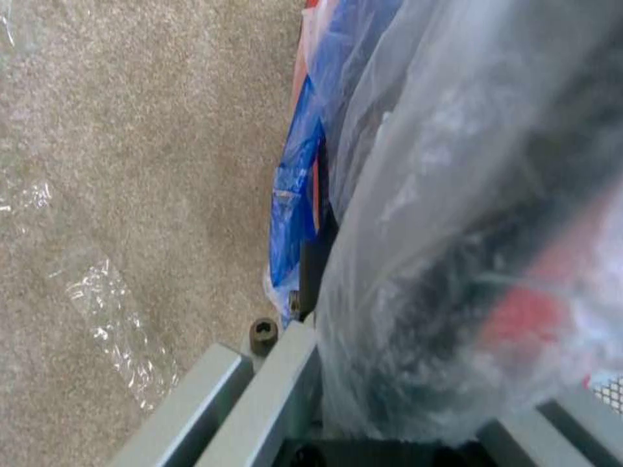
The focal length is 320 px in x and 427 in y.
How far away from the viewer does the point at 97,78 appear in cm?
26.8

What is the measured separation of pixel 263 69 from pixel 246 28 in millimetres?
32

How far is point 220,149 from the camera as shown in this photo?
0.295 metres

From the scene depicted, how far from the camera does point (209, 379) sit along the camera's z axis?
2.90 inches

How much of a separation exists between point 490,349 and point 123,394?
0.314 meters

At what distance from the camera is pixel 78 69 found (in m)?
0.265

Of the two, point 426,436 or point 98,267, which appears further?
point 98,267

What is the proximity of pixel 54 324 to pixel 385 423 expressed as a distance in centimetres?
30.7

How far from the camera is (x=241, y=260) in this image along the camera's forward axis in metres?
0.303

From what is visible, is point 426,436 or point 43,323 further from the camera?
point 43,323

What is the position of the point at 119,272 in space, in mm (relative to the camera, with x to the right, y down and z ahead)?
(-169, 26, 278)

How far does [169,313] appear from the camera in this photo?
28.9 centimetres

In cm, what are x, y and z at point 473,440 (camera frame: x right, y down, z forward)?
(3.4, 3.3, 6.6)

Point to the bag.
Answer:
(455, 195)

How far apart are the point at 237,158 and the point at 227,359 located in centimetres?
23.8

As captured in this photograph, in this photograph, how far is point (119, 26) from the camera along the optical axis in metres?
0.271

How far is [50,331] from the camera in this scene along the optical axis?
0.872 feet
